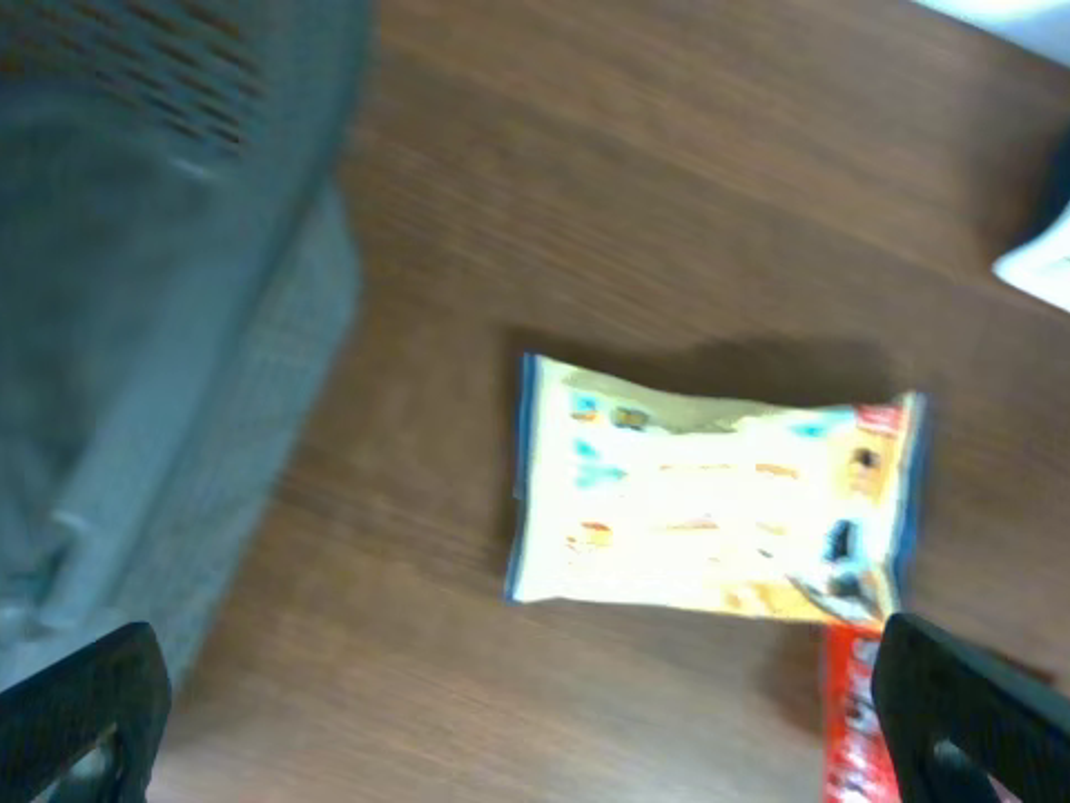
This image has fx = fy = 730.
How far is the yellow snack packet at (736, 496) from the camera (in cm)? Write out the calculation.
True span ≈ 22.1 cm
Edge pixels: (519, 477), (912, 512)
Span in the image = sqrt((912 - 519)^2 + (512 - 477)^2) = 395 px
Depth = focal length * true span / span in the image = 730 * 22.1 / 395 = 40.8 cm
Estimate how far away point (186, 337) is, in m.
0.15
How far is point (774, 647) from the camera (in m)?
0.42
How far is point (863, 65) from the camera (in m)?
0.44
